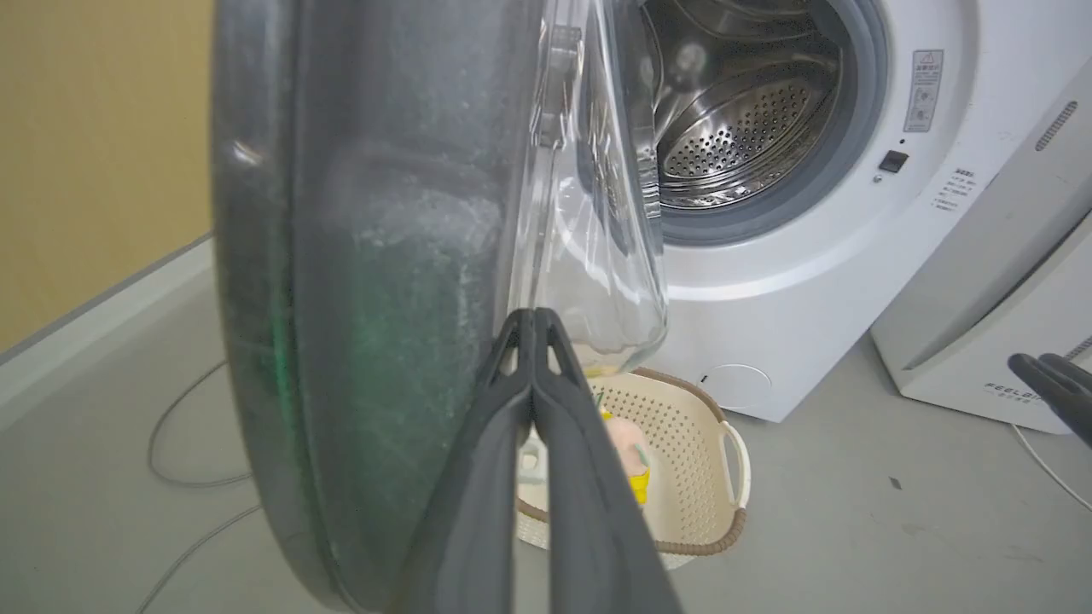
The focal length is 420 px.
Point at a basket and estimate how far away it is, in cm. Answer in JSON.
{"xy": [695, 508], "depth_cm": 53.3}
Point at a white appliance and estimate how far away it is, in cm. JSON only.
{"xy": [995, 301], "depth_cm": 67.2}
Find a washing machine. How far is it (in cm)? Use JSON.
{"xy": [836, 143], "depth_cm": 45.0}
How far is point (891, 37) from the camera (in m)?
0.379
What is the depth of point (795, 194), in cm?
49.4
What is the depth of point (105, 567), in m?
0.449
